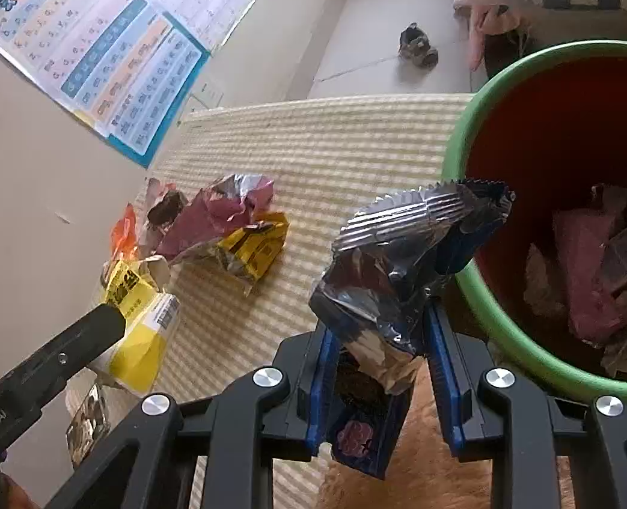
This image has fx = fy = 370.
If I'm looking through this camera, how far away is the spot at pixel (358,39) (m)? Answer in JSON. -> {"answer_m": 1.227}
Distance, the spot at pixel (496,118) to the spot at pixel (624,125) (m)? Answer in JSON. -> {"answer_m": 0.131}
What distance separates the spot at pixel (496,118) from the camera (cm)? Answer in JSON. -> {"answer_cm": 21.3}
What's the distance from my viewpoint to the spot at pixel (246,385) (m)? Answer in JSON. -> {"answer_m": 0.082}
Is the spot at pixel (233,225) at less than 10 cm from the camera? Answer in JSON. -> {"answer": false}
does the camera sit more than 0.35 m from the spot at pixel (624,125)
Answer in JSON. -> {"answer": false}
